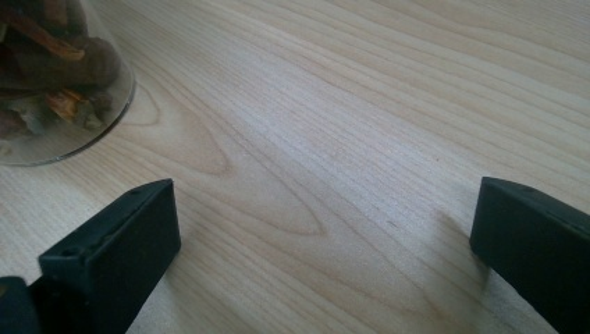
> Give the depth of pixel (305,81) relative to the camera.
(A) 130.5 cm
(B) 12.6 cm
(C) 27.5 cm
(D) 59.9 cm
B
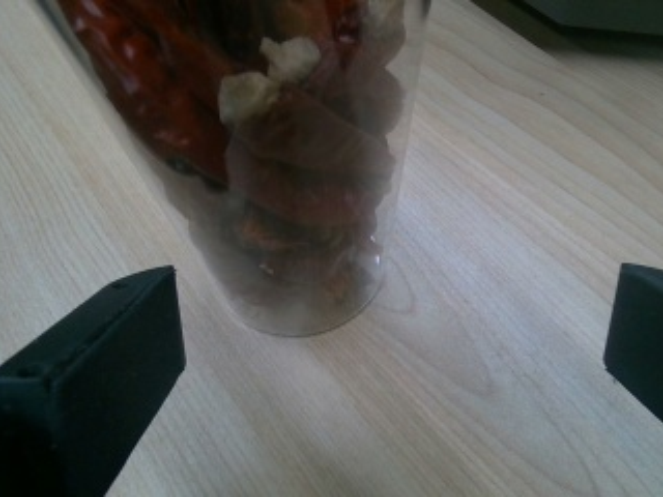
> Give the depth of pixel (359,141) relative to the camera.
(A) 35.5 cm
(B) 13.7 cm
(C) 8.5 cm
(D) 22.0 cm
C
